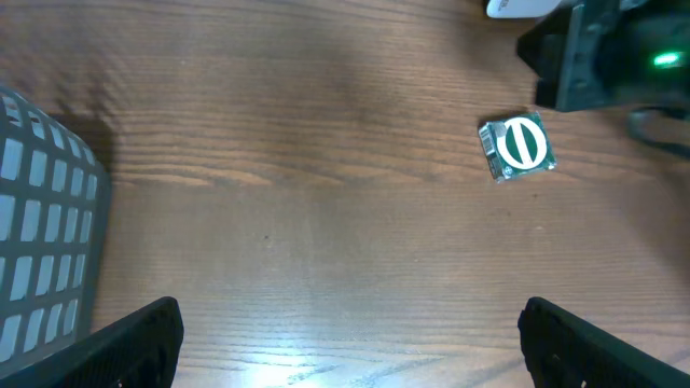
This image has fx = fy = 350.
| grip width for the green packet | 7.1 cm |
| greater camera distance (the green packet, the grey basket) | The green packet |
